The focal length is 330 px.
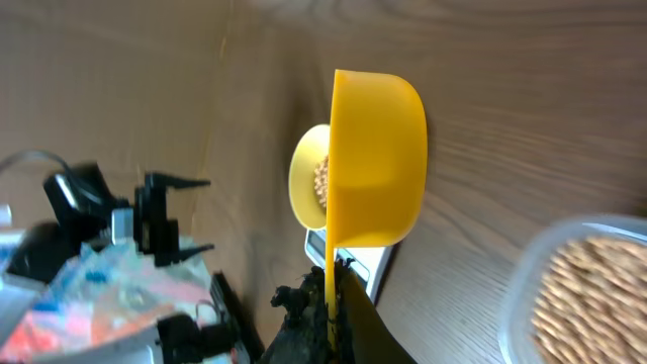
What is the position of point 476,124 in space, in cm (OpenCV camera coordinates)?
(14.8, -5.2, 30.9)

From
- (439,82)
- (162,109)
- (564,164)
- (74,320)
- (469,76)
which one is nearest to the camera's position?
(564,164)

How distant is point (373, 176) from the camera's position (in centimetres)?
9.4

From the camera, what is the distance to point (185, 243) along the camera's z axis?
1.142 metres

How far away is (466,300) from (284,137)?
427 mm

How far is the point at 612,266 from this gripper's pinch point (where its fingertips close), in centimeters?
18.0

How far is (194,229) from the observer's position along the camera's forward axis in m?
1.101

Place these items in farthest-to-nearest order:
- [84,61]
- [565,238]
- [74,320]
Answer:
[74,320] > [84,61] > [565,238]

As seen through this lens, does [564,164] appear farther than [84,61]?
No

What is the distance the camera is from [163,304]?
119.5 centimetres

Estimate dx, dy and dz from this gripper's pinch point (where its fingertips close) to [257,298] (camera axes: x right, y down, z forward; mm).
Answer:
(-127, 204, 565)

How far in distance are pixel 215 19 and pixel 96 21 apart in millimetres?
307

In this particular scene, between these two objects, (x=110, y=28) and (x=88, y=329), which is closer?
(x=110, y=28)

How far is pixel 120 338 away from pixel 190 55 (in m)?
0.761

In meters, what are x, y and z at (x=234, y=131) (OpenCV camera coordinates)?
(-0.226, -0.126, 0.858)

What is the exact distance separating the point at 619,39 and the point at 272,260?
0.553 m

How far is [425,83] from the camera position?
0.362m

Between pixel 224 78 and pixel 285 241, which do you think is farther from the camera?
pixel 224 78

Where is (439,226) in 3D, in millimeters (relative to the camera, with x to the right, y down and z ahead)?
(121, 47, 332)

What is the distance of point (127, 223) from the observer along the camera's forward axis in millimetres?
408

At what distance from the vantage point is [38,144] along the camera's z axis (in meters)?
0.863

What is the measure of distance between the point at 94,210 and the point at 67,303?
838mm

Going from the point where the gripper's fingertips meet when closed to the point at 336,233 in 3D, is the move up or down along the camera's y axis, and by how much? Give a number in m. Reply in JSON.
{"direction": "up", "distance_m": 0.020}

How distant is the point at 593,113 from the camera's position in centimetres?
23.5

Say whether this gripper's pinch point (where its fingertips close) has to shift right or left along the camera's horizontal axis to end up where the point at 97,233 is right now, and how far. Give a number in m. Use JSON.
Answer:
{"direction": "left", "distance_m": 0.331}

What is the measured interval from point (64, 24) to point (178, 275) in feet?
2.757

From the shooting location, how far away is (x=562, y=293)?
19.3cm
